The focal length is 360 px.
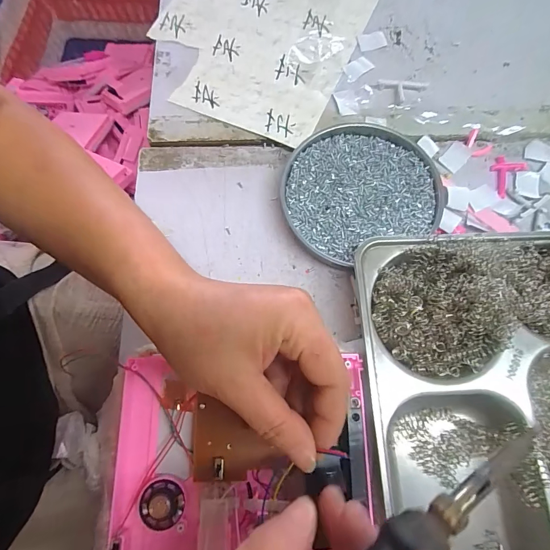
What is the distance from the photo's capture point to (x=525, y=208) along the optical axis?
0.32 m

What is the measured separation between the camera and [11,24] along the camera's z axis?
864 millimetres

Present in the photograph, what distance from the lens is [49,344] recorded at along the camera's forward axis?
0.35 metres

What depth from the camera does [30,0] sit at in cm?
96.5

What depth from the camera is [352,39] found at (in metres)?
0.37

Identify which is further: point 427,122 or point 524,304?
point 427,122

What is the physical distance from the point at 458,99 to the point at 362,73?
0.10 m

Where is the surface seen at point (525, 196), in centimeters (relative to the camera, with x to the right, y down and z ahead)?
(22.7, -7.1, 32.2)

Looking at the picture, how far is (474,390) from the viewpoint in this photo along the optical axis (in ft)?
0.81

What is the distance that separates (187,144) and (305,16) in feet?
0.64

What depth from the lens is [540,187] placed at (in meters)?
0.32

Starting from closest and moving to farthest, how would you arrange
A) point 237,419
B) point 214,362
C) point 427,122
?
point 214,362, point 237,419, point 427,122

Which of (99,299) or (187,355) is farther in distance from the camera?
(99,299)

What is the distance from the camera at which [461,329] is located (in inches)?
10.02

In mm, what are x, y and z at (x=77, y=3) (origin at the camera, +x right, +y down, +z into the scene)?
(-542, -745, 978)

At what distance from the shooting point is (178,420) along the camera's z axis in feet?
0.81

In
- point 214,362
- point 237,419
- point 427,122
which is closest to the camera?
point 214,362

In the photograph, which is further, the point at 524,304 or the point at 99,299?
the point at 99,299

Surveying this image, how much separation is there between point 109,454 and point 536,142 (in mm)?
449

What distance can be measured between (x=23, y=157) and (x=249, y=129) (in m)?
0.19

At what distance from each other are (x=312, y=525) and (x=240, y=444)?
0.320 ft

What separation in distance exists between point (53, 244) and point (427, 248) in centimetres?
26.9

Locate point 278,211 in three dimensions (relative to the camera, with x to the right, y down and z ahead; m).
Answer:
(0.003, -0.059, 0.328)
